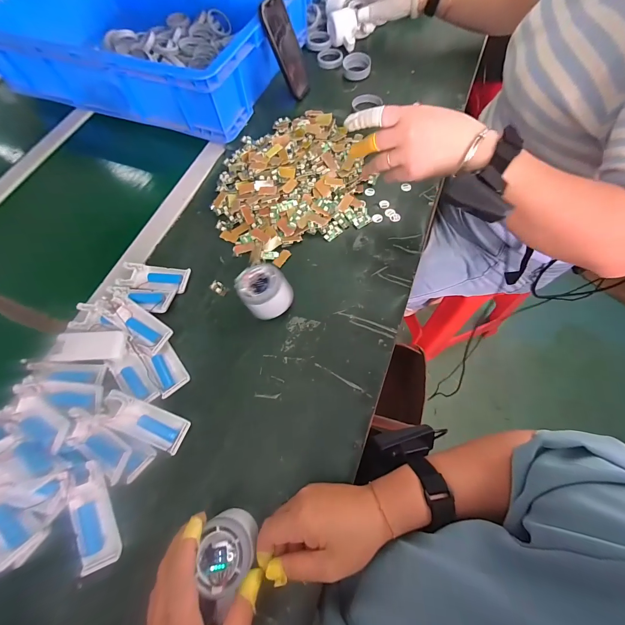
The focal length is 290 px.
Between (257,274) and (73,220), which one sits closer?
(257,274)

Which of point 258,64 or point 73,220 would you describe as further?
point 73,220

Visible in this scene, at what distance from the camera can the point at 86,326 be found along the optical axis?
405mm

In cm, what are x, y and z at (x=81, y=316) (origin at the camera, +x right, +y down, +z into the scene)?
(-33.0, 0.6, 41.0)

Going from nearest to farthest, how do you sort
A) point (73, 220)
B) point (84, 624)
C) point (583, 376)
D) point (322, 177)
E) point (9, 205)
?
1. point (84, 624)
2. point (322, 177)
3. point (9, 205)
4. point (73, 220)
5. point (583, 376)

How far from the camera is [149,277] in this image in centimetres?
43.0

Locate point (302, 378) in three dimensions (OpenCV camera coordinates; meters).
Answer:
(-0.013, 0.086, 0.373)

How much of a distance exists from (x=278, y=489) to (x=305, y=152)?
506 mm

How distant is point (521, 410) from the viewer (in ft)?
3.261

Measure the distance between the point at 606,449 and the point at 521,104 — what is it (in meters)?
0.440

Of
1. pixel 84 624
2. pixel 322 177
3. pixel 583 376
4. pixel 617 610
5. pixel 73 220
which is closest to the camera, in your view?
pixel 617 610

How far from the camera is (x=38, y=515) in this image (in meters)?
0.313

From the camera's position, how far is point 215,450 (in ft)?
1.131

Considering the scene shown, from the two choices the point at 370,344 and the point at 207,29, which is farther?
the point at 207,29

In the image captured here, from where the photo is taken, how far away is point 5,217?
537mm

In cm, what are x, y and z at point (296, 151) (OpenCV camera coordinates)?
(-2.8, -27.8, 49.3)

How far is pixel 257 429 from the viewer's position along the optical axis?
13.72 inches

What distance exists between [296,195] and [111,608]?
55.7 cm

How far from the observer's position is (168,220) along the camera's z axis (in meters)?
0.484

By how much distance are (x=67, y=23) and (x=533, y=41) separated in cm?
95.0

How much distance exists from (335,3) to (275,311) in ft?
2.462

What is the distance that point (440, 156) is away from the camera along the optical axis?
13.06 inches

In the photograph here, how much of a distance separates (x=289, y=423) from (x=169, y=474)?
15.1cm
